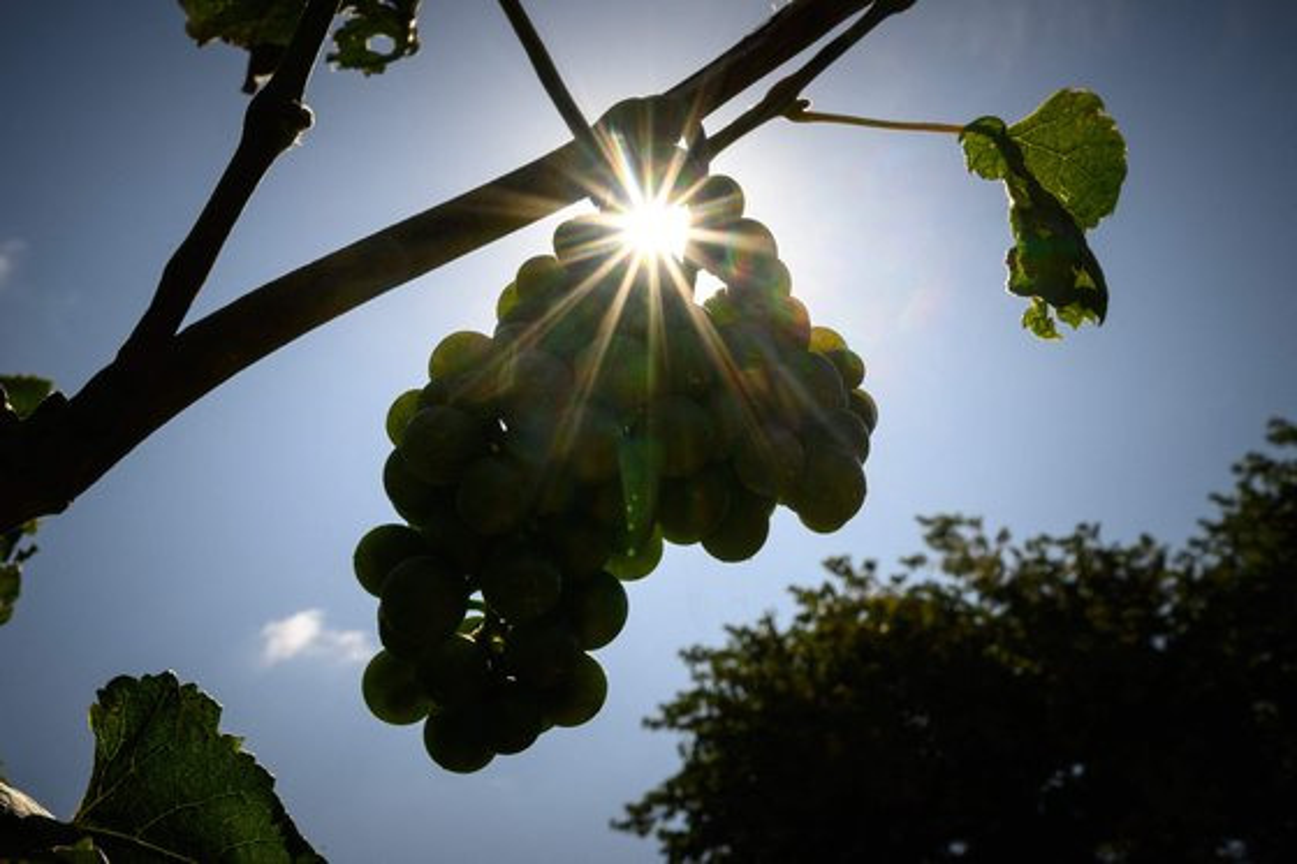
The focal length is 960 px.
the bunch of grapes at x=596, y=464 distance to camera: 16.1 cm
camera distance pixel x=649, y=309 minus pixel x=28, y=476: 5.2 cm
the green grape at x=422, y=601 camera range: 16.2 cm
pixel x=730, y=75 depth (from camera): 15.7 cm
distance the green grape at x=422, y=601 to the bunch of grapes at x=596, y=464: 3.7 cm
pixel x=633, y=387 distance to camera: 16.6 cm
